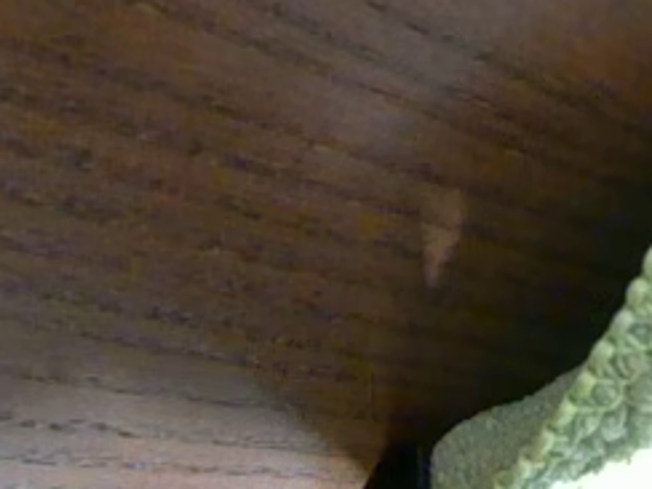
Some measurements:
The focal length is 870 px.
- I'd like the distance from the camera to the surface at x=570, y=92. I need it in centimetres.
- ~6.9 cm
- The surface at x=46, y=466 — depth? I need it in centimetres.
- ~7.7 cm
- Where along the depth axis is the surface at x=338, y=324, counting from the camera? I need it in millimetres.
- ~78 mm
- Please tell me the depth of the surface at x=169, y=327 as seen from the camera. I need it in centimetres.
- ~7.1 cm
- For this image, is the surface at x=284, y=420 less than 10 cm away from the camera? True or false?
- true
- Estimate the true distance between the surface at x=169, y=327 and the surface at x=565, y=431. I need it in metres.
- ~0.038 m
